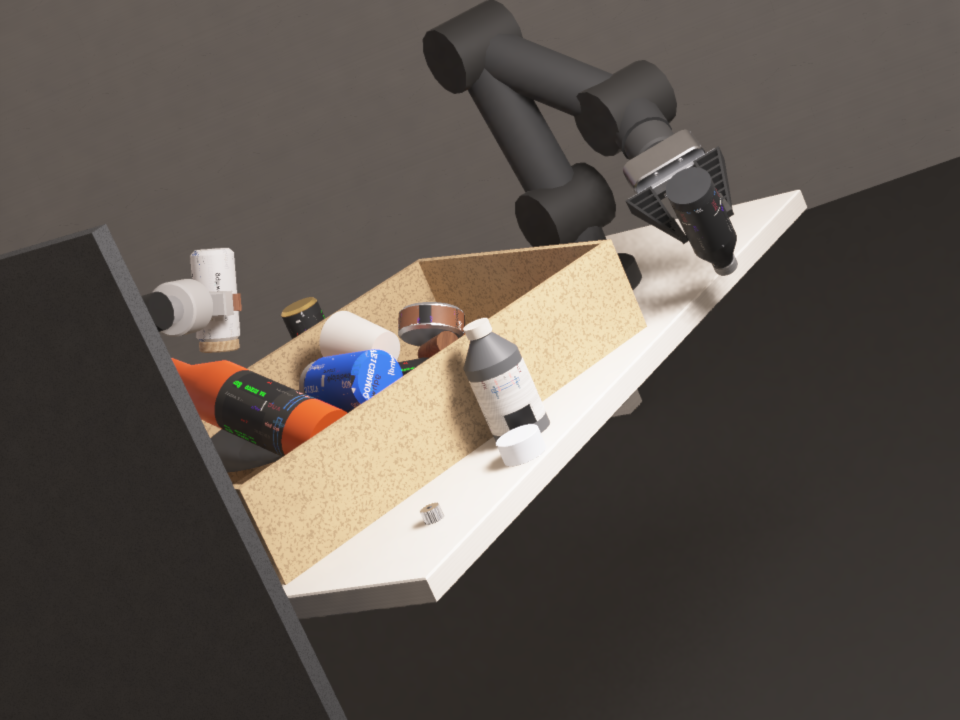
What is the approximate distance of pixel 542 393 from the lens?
259.7 cm

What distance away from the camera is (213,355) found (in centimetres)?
627.8

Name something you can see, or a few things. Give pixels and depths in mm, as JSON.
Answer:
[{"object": "gear", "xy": [432, 513], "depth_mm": 2360}]

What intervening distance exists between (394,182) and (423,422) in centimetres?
354.7

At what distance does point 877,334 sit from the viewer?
15.472 ft

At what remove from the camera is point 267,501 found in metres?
2.363

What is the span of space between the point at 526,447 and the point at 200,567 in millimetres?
487

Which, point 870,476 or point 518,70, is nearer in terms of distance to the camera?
point 518,70

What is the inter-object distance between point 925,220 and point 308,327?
271.7 cm

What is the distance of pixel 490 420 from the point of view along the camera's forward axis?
2.494 m

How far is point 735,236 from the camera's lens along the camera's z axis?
2.637m

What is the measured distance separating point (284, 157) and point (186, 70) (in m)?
0.355

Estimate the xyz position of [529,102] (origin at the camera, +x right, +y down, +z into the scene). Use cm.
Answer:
(6.4, -33.4, 284.2)

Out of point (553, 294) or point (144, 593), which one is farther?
point (553, 294)

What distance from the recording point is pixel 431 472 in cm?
249.6

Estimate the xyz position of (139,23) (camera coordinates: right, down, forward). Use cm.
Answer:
(-92.5, -91.4, 595.4)

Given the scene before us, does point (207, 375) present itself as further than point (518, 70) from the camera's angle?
No

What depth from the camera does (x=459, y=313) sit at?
9.074ft
